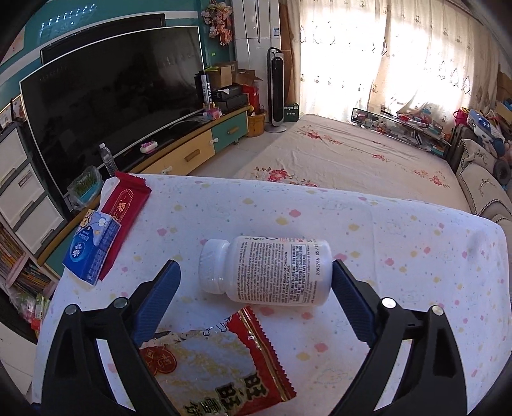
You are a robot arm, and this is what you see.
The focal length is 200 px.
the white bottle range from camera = 110 millimeters
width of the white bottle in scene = 43 millimeters
